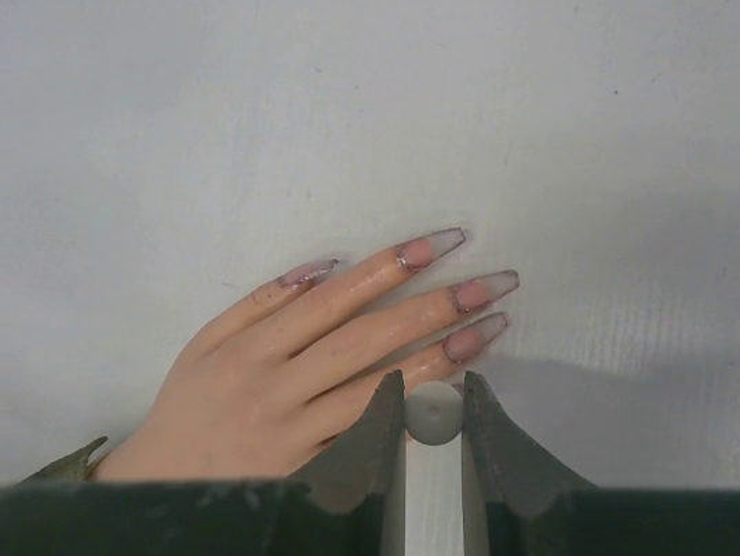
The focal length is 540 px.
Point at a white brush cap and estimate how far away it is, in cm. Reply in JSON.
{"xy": [434, 410], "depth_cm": 12.4}
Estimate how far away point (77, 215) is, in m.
0.32
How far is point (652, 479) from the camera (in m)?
0.16
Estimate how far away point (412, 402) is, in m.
0.12
